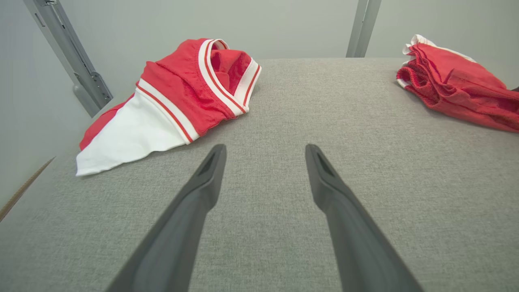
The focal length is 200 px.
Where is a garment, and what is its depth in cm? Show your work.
Location: (195, 85)
Endpoints: (81, 149), (250, 58)
Size in pixels = √((250 − 81)² + (149 − 58)²) = 192 px
True size ≈ 24.0 cm
Distance from the camera = focal length × true size / size in pixels = 200 × 24.0 / 192 = 25.0 cm
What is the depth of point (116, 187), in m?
0.200
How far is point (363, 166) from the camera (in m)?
0.205
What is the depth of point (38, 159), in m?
0.497
